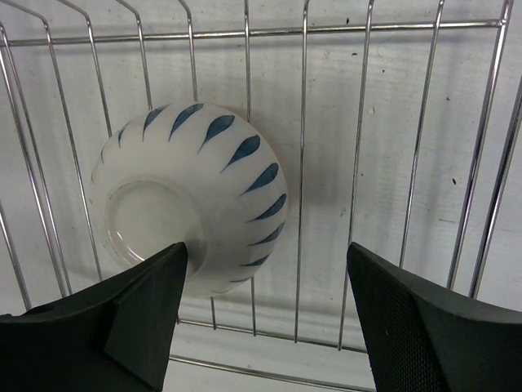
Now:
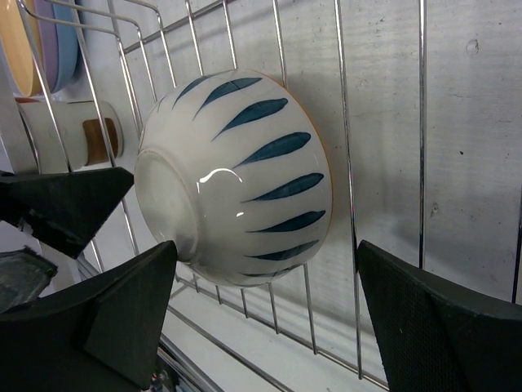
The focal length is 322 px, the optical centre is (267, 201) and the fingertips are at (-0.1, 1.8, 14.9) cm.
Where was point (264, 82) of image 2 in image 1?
[241, 119]
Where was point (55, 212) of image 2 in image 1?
out of view
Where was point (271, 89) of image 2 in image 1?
[249, 125]
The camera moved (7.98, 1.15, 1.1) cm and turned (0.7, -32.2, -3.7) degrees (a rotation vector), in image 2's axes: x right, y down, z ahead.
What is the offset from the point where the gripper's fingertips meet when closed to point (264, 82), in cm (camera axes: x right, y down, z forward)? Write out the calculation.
Same point in image 1: (241, 119)
Lens distortion: small
Corrected for the turn = (241, 119) rotated by (-0.7, 32.2, 3.7) degrees = (441, 118)
Shift in x = 441 − 264 = 177 px
Pixels from centre = 441 − 267 = 174 px
Depth = (focal length × move right − pixels from centre × move ahead) ÷ shift = (322 × 7.98 − 174 × 1.1) ÷ 177 = (2569.56 − 191.4) ÷ 177 = 2378.16 ÷ 177 = 13.4 cm
Right of the camera = (x − centre x) × depth ÷ focal length = (264 − 267) × 13.4 ÷ 322 = -0.1 cm
Down from the camera = (y − centre y) × depth ÷ focal length = (82 − 201) × 13.4 ÷ 322 = -5.0 cm
Offset = (right, down, depth) − fingertips = (-0.1, -5.0, 13.4) − (-0.1, 1.8, 14.9) = (0.0, -6.8, -1.5) cm
Would closing now pinch that exact spot? no
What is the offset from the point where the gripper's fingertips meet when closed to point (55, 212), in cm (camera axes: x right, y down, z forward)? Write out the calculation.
Same point in image 1: out of view, so can't triangulate
Depth by eye ≈ 19.3 cm
Right of the camera ≈ -12.9 cm
Down from the camera ≈ 0.7 cm
Offset = (right, down, depth) − fingertips = (-12.9, 0.7, 19.3) − (-0.1, 1.8, 14.9) = (-12.8, -1.1, 4.4) cm
Would closing now pinch that exact spot? no
